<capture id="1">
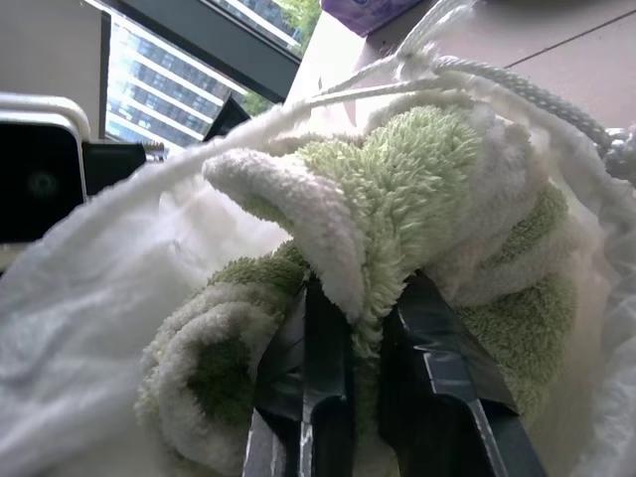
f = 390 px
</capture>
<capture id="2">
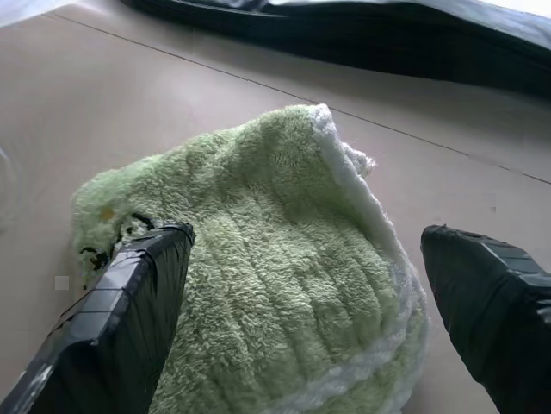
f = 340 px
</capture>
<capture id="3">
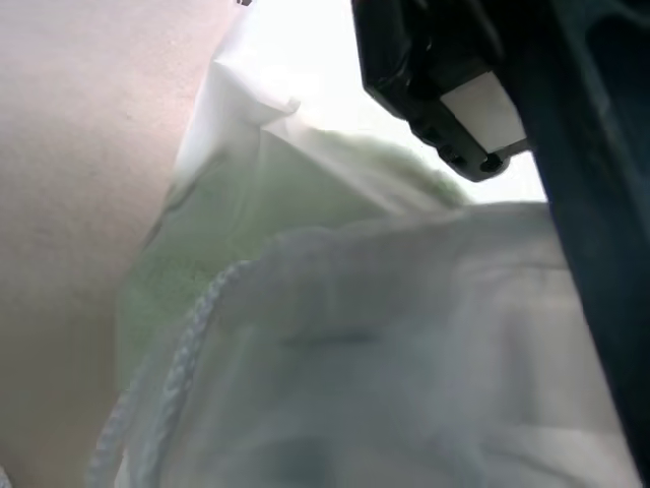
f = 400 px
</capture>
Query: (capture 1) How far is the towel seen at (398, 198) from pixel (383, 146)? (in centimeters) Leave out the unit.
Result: 1.5
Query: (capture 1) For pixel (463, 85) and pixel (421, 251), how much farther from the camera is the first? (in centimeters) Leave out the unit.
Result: 2.6
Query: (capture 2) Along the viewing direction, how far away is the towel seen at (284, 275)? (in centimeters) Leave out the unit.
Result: 11.3
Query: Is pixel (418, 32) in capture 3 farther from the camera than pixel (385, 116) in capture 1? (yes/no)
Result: no
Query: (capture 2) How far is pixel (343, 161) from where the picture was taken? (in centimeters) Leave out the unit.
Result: 12.8
